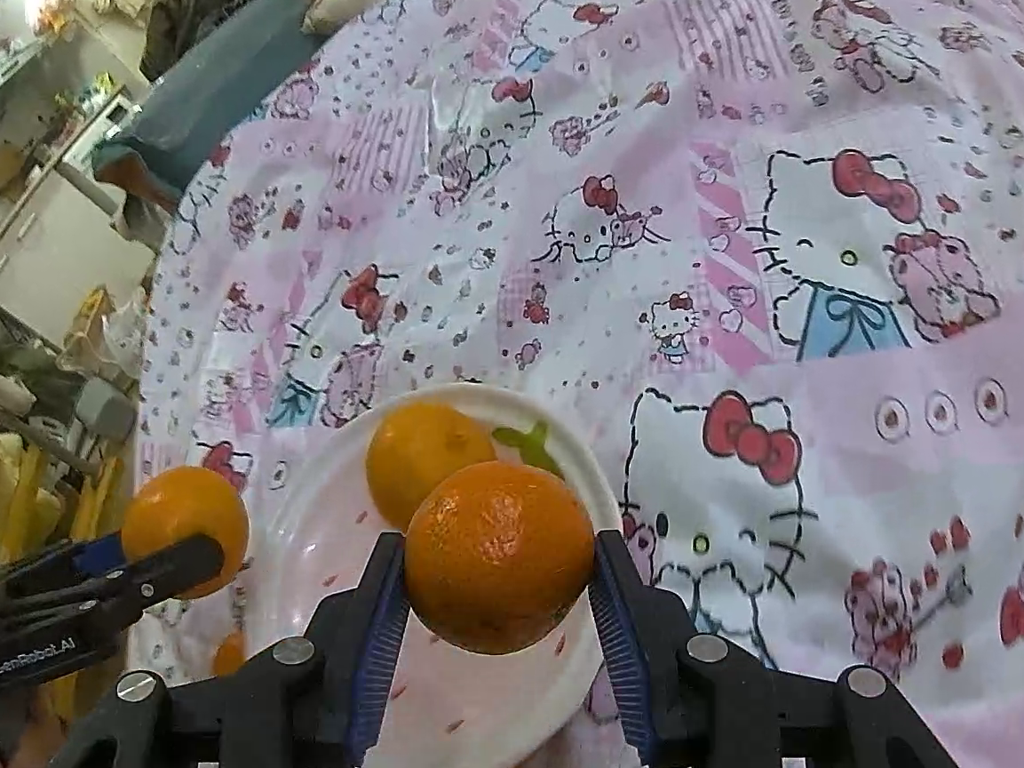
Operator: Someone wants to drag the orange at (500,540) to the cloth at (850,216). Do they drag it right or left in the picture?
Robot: right
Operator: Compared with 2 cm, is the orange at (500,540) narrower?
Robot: no
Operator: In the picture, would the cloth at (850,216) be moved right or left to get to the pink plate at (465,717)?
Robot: left
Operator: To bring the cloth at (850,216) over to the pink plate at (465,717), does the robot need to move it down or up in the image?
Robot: down
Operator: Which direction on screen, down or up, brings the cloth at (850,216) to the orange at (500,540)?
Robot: down
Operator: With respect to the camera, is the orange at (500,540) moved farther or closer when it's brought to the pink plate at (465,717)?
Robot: farther
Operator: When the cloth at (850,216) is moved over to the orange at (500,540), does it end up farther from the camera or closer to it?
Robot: closer
